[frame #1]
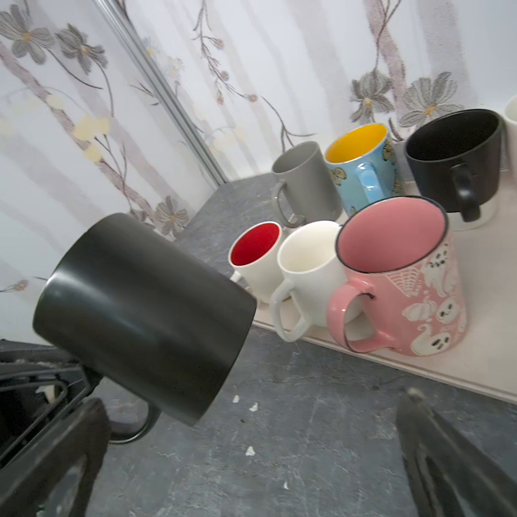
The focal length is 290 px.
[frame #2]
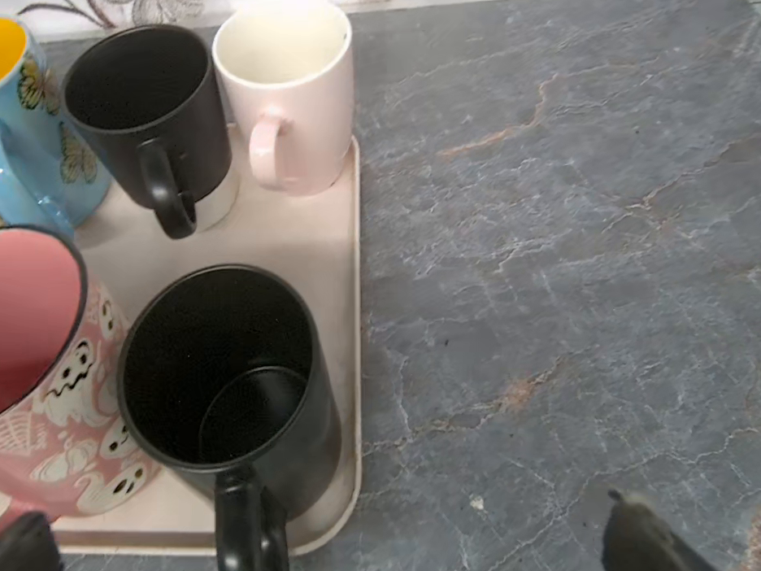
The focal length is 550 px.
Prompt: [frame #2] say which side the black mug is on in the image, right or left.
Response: left

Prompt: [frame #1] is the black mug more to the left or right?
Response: right

